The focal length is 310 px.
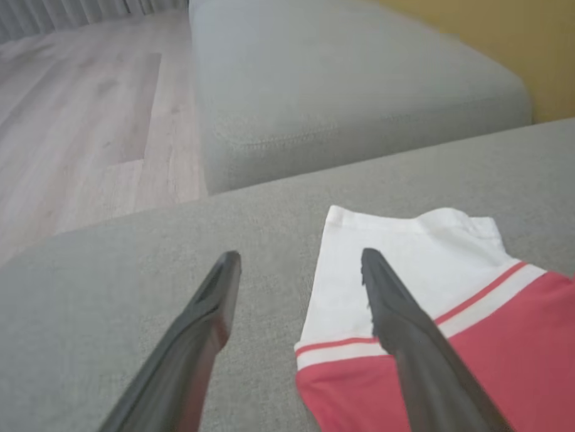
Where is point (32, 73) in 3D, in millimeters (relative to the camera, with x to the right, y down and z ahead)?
(-1586, -891, 1939)

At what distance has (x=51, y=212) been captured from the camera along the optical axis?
0.91 metres

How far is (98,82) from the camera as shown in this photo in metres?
1.67

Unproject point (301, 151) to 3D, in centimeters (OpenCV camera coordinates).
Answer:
(2.0, -9.2, 44.3)

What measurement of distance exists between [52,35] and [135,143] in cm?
248.3

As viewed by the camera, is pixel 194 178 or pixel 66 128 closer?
pixel 194 178

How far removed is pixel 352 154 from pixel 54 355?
403 millimetres

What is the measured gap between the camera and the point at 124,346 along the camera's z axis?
195mm

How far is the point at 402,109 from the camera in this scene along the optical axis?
45.7 centimetres

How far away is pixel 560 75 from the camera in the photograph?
0.49 meters

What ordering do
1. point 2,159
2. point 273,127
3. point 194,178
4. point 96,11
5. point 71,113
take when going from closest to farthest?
point 273,127 < point 194,178 < point 2,159 < point 71,113 < point 96,11

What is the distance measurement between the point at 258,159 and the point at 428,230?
0.913 feet

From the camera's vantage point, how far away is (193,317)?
77 mm

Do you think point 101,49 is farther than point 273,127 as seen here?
Yes

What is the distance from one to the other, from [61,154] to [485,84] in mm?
1332

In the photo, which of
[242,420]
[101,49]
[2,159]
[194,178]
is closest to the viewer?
[242,420]

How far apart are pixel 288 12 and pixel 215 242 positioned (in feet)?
2.56

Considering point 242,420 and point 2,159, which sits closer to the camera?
point 242,420

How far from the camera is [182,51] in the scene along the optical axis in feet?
6.28

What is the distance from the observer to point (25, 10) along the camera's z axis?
2.67 meters

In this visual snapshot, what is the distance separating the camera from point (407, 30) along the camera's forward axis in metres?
0.65

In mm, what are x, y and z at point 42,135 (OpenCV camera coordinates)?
(-1004, -331, 1280)

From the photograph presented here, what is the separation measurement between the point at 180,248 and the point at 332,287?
0.13m
